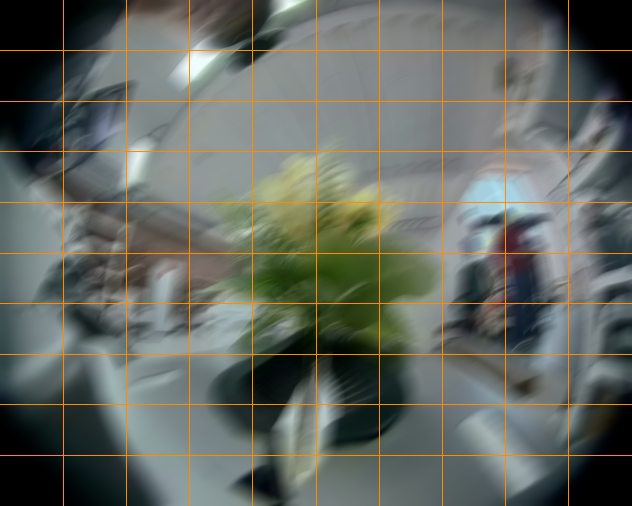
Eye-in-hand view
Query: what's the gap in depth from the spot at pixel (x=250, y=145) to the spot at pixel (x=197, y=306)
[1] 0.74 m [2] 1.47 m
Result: 2
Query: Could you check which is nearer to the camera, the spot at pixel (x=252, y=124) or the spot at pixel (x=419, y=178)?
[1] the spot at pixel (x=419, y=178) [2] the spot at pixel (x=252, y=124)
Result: 2
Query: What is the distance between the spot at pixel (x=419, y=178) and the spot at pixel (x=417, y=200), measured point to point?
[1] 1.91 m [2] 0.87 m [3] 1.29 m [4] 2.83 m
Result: 2
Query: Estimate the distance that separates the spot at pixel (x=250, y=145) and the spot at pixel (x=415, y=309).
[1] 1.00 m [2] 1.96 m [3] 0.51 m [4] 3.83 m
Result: 4
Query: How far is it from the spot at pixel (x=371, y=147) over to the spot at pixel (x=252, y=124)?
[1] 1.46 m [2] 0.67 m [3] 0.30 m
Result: 1
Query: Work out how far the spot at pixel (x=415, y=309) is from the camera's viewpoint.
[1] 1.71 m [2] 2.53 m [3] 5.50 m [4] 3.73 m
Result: 2
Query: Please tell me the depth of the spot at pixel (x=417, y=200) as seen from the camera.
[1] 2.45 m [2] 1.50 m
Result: 1
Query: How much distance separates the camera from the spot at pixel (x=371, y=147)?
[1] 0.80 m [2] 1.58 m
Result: 2
